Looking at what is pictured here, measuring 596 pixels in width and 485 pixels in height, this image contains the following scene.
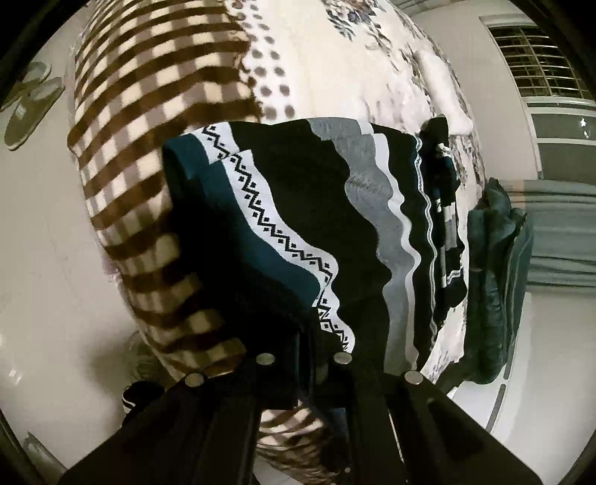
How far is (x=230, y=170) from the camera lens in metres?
0.12

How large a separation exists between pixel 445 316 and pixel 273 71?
1.784ft

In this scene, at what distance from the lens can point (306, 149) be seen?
166 millimetres

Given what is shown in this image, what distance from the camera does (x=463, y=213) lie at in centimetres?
59.0

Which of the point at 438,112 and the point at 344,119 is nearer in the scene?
the point at 344,119

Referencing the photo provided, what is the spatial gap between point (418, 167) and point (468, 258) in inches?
22.64

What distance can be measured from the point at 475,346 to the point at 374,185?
99.5 centimetres

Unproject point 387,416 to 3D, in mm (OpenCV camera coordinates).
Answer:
(25, 45, 49)

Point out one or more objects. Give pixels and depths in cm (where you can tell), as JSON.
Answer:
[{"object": "dark teal garment", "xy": [495, 280]}, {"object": "bed", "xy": [335, 67], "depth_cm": 19.6}, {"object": "striped sweater", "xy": [298, 194], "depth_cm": 16.0}, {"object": "brown-and-cream checked blanket", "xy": [149, 112], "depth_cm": 10.8}, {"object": "pale floor", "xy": [37, 261]}]

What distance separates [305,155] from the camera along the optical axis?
0.17 m

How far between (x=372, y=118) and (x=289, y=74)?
0.428 feet

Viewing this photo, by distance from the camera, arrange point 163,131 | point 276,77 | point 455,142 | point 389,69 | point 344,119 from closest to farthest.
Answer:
1. point 163,131
2. point 276,77
3. point 344,119
4. point 389,69
5. point 455,142

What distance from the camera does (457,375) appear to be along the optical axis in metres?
0.63

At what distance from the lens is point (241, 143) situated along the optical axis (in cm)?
13.0

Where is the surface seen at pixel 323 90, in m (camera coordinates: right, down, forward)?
(0.026, -0.166, 0.186)

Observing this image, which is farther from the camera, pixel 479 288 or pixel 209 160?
pixel 479 288

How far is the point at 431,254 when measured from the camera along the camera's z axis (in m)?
0.36

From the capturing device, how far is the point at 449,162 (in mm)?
330
